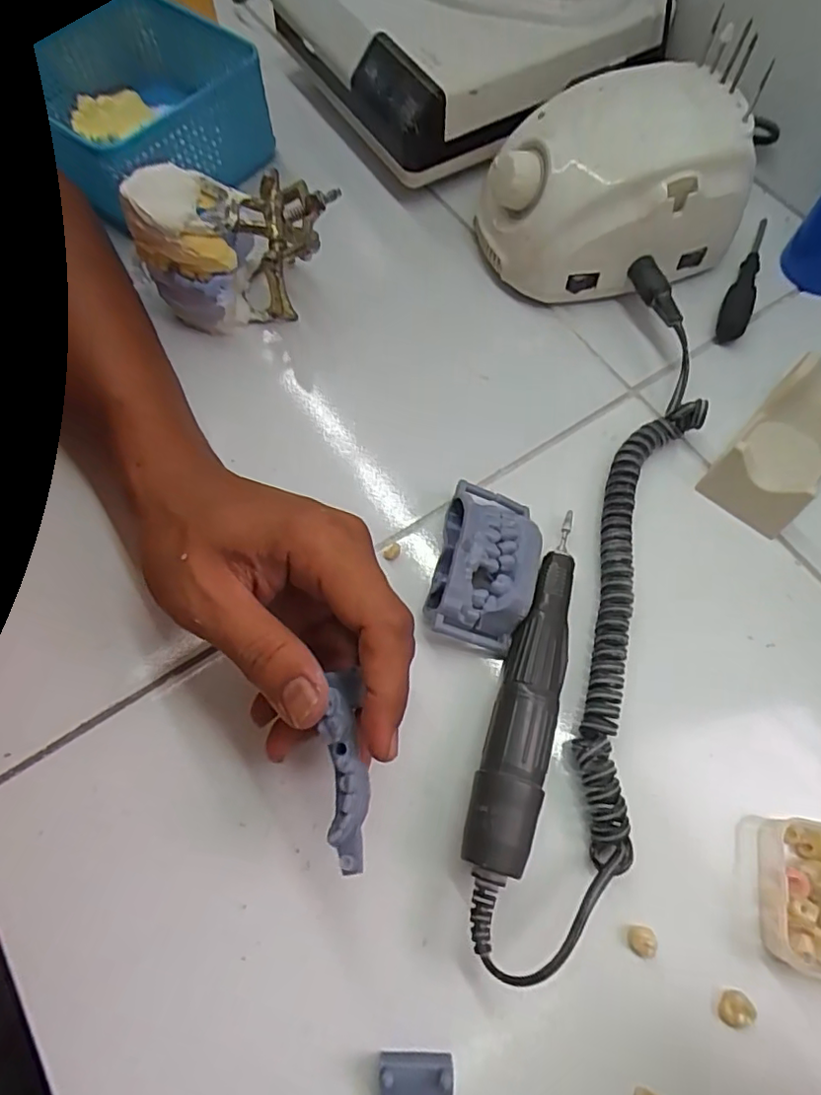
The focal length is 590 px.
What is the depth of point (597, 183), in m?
0.309
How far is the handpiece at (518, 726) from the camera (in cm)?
26.4
